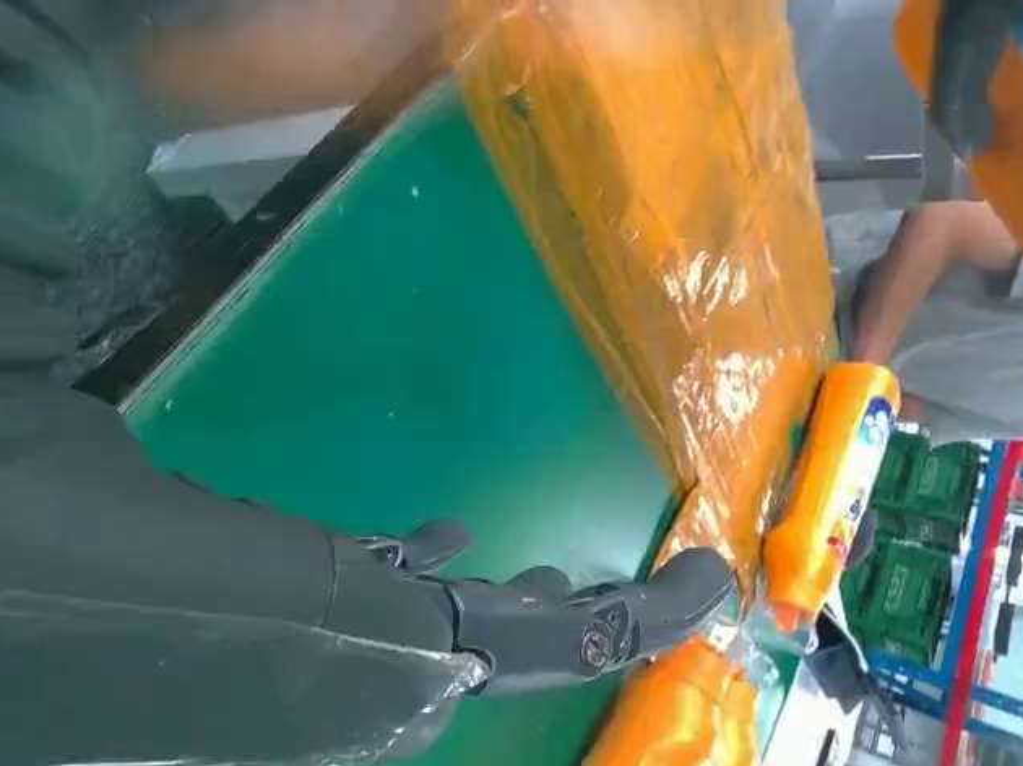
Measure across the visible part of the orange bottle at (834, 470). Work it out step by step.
Real span ≈ 26.3 cm
Edges: (778, 626), (873, 365)
Apparent span = √((873 − 778)² + (626 − 365)²) = 278 px
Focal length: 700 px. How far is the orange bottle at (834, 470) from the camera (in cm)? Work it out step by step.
Depth = focal length × real span / apparent span = 700 × 26.3 / 278 = 66.2 cm
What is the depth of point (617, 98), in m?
0.356
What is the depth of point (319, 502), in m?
0.257
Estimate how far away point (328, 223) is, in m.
0.242
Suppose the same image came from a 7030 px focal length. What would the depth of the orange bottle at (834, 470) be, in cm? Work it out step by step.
Depth = focal length × real span / apparent span = 7030 × 26.3 / 278 = 665.1 cm
